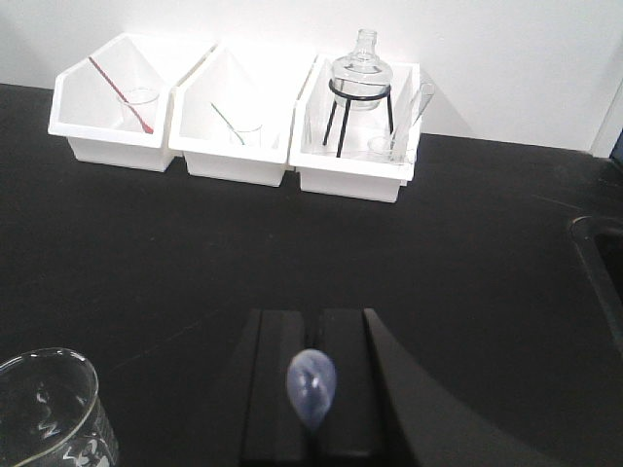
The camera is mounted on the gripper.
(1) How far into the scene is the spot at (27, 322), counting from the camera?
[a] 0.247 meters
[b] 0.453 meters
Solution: b
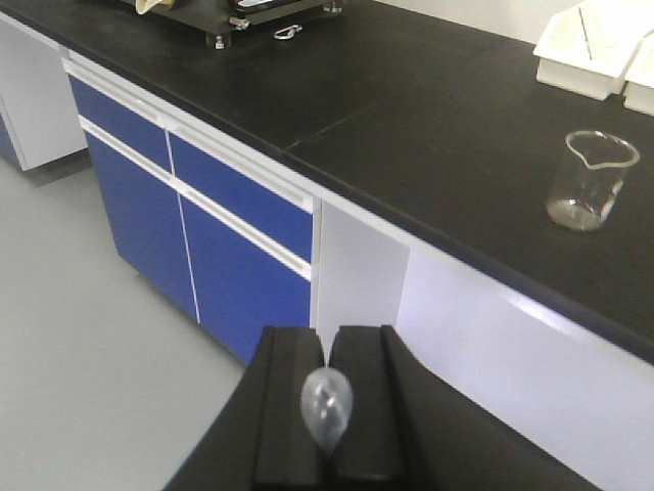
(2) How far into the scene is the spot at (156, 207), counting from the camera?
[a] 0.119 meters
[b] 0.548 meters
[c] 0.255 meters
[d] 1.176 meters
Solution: d
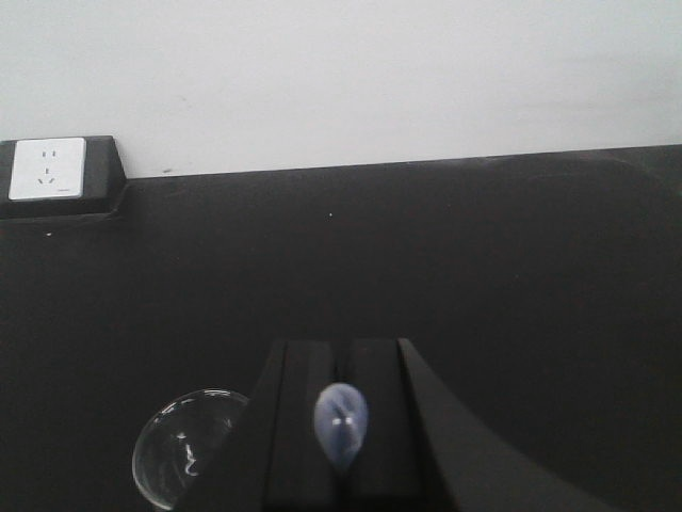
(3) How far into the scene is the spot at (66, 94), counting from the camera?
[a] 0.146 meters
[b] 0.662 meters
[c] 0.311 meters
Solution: b
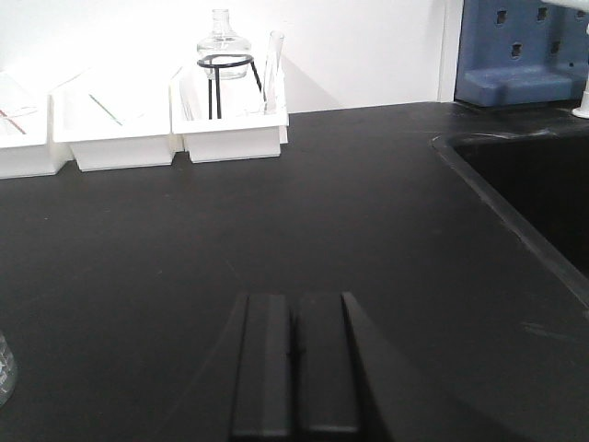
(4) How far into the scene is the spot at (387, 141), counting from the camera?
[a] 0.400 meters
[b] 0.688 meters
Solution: b
